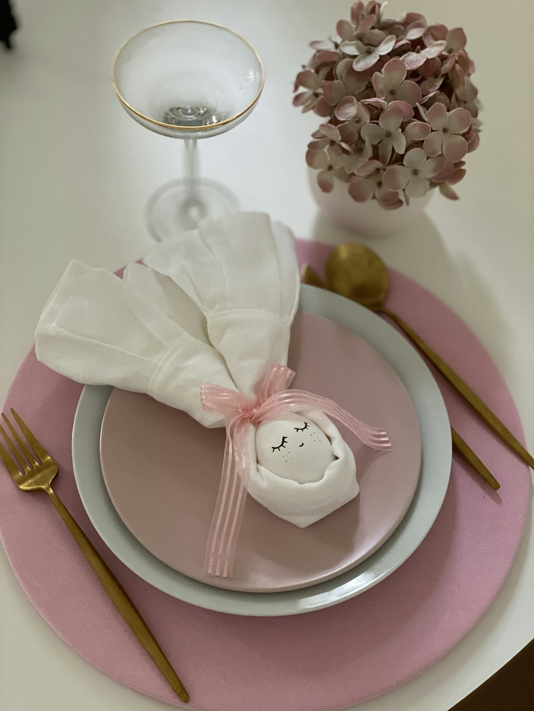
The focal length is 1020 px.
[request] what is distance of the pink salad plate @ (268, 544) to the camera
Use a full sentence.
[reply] Measured from the camera, the pink salad plate @ (268, 544) is 0.665 m away.
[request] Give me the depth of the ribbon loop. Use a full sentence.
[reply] The camera sees the ribbon loop at a depth of 0.674 m.
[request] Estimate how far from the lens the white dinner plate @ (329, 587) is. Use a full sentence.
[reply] From where the picture was taken, the white dinner plate @ (329, 587) is about 0.660 m away.
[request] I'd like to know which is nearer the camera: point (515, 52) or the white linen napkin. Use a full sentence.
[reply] Between point (515, 52) and the white linen napkin, the one that comes first in depth is the white linen napkin.
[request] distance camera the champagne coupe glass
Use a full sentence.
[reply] The camera is separated from the champagne coupe glass by 0.775 m.
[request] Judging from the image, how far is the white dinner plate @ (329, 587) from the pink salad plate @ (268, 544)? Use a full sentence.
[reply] The actual distance between the white dinner plate @ (329, 587) and the pink salad plate @ (268, 544) is close to 0.048 m.
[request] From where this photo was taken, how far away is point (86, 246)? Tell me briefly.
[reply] The camera is separated from point (86, 246) by 0.846 m.
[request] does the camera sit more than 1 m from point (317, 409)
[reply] No.
